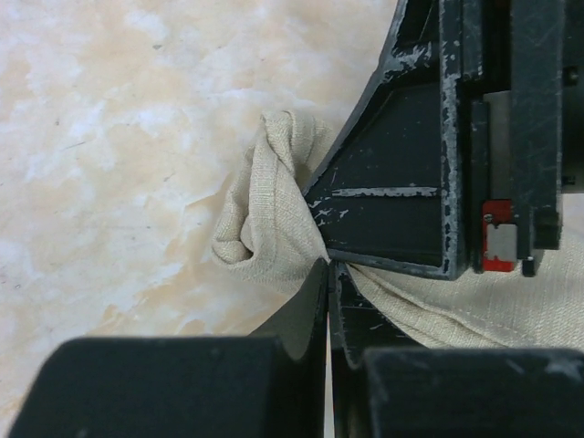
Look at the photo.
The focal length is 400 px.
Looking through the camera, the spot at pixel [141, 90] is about 21.1 cm away.
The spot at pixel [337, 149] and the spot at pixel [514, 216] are 6.4 cm apart.
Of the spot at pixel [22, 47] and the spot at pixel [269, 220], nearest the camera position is the spot at pixel [269, 220].
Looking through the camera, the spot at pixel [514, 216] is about 9.0 cm away.
